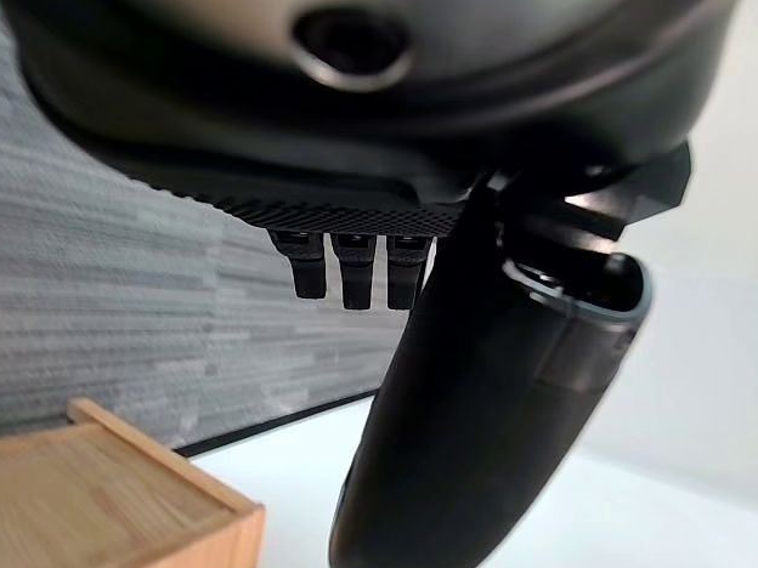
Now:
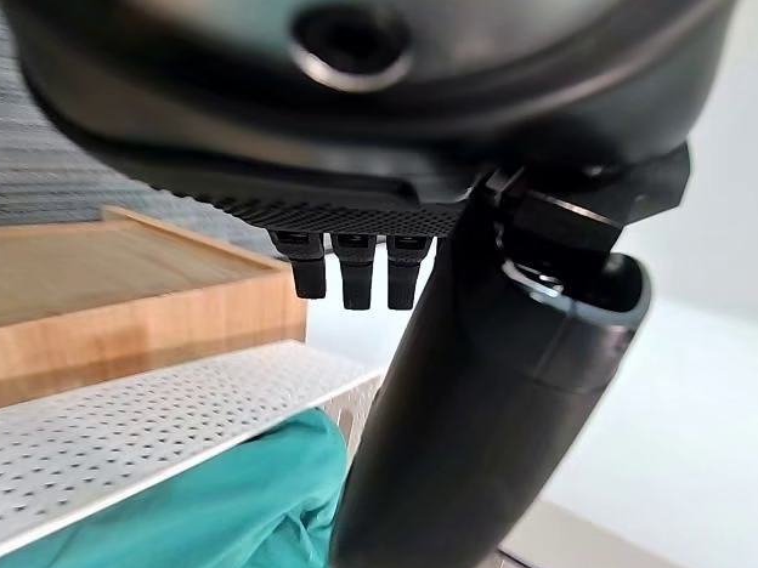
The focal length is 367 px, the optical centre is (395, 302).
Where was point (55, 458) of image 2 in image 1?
out of view
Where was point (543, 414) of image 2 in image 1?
on the gripper
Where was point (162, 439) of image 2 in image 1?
out of view
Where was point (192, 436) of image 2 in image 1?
out of view
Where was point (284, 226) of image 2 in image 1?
on the gripper
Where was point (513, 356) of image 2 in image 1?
on the gripper
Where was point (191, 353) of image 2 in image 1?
out of view
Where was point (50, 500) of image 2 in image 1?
out of view
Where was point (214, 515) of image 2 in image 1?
out of view
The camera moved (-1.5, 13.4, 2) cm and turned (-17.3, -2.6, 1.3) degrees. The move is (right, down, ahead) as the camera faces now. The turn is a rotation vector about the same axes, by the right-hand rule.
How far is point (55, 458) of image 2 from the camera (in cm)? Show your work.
In image 1: out of view, so can't triangulate
Depth by eye ≈ 21.0 cm
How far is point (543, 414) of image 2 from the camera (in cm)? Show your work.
In image 1: it moves with the camera, so can't triangulate
Depth by eye ≈ 6.2 cm
